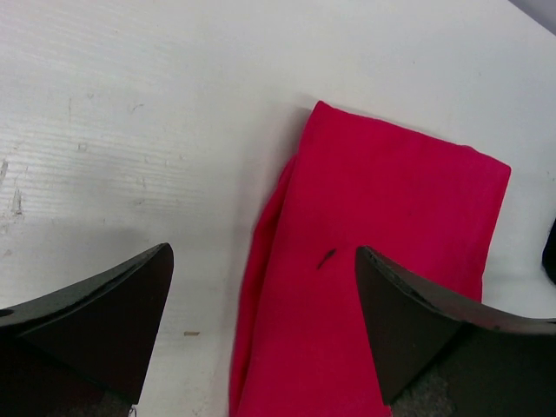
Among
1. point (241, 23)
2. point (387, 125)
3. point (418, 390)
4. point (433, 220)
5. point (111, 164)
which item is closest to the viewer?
point (418, 390)

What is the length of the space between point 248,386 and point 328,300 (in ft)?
0.283

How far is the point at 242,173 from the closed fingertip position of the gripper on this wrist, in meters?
0.101

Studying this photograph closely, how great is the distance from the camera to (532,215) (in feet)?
1.377

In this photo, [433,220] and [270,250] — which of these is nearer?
[270,250]

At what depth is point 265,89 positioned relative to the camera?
242mm

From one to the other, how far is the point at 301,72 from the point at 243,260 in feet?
0.477

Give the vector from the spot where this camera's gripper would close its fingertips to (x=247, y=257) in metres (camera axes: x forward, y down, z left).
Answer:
(0.094, 0.015, 0.016)

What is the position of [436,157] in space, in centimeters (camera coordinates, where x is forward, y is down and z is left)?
(30.7, -4.9, -14.5)

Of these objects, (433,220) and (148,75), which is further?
(433,220)

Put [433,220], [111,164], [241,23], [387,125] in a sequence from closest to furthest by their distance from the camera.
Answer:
[111,164], [241,23], [387,125], [433,220]

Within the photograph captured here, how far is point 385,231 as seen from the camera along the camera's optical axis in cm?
28.9

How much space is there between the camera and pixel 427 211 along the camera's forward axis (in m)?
0.311

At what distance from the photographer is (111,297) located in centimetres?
9.4

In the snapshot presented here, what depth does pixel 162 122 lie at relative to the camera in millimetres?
212

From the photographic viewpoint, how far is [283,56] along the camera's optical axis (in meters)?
0.247

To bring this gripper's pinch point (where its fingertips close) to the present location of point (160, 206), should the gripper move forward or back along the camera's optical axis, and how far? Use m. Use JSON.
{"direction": "forward", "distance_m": 0.065}

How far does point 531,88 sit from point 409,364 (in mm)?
452

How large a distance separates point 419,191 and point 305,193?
4.68 inches

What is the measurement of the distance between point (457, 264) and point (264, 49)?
269 millimetres

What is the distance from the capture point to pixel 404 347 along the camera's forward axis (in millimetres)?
93

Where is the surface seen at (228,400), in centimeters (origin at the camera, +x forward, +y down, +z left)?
(24.3, 13.4, 3.4)

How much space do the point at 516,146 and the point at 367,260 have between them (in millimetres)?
373

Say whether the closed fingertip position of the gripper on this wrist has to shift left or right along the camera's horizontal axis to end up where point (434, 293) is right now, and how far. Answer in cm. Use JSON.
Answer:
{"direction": "right", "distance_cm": 4.7}

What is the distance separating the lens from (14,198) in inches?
7.08

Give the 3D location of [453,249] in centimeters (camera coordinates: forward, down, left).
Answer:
(33.2, 3.7, -17.4)

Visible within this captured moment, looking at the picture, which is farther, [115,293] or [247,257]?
[247,257]
